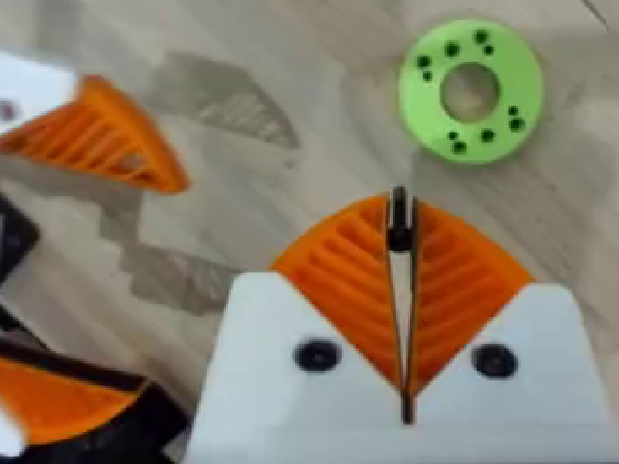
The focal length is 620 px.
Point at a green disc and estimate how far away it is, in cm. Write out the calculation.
Location: (468, 41)
Edges: (398, 91), (542, 91)
Span in the image = 542 − 398 = 144 px
Physical span ≈ 8.8 cm
Depth = focal length × physical span ÷ span in the image = 620 × 8.8 ÷ 144 = 37.9 cm
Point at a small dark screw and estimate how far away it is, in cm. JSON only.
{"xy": [493, 356], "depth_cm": 11.8}
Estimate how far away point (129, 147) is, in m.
0.250
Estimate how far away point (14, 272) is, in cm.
45.6
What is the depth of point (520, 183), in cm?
41.0
